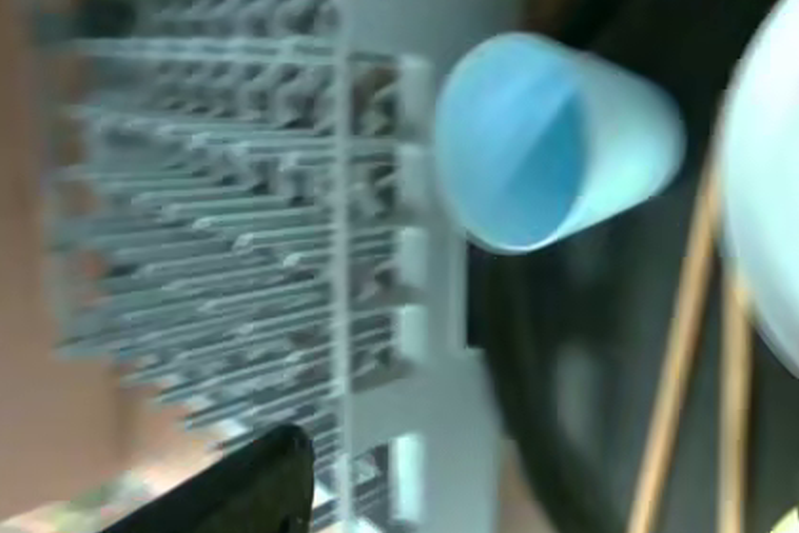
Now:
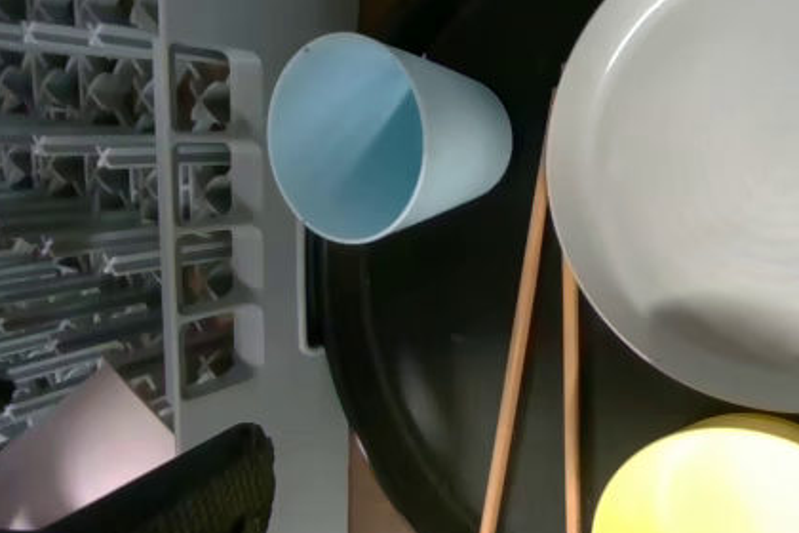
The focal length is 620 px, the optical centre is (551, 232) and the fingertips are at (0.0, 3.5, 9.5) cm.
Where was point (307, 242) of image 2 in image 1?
[469, 244]
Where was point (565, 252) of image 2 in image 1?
[738, 265]
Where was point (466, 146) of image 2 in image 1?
[634, 148]
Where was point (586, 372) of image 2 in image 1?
[757, 398]
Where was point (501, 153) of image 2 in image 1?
[670, 154]
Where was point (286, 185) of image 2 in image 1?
[451, 188]
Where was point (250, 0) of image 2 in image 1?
[422, 4]
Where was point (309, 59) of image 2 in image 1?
[478, 62]
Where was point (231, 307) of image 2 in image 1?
[396, 306]
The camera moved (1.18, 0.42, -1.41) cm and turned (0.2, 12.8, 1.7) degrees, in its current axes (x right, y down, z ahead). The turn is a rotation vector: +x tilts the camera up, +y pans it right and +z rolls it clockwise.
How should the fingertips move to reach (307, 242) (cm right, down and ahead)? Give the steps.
Match in image 1: (469, 244)
Lens distortion: small, but the shift is too small to rely on once the turn is undone
Estimated depth ≈ 31.7 cm
Right of the camera = (x - centre x) × depth / focal length = (307 - 551) × 31.7 / 620 = -12.5 cm
Down from the camera = (y - centre y) × depth / focal length = (242 - 232) × 31.7 / 620 = 0.5 cm
From the fingertips = (right, down, depth) - fingertips = (-12.5, 0.5, 31.7) - (0.0, 3.5, 9.5) = (-12.5, -3.0, 22.2) cm
If I closed now, would that point be between the fingertips? no
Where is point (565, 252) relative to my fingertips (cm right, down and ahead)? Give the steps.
Match in image 1: (738, 265)
Lens distortion: small
Corrected for the turn = (738, 265) rotated by (-0.2, -12.8, -1.7) degrees = (595, 262)
Shift in x = 595 - 565 = 30 px
Pixels from centre = 595 - 551 = 44 px
Depth = (focal length × move right - pixels from centre × move ahead) / shift = (620 × 1.18 - 44 × (-1.41)) / 30 = (731.6 - (-62.04)) / 30 = 793.64 / 30 = 26.5 cm
Right of the camera = (x - centre x) × depth / focal length = (565 - 551) × 26.5 / 620 = 0.6 cm
Down from the camera = (y - centre y) × depth / focal length = (252 - 232) × 26.5 / 620 = 0.9 cm
From the fingertips = (right, down, depth) - fingertips = (0.6, 0.9, 26.5) - (0.0, 3.5, 9.5) = (0.6, -2.6, 17.0) cm
If I closed now, would that point be between the fingertips? no
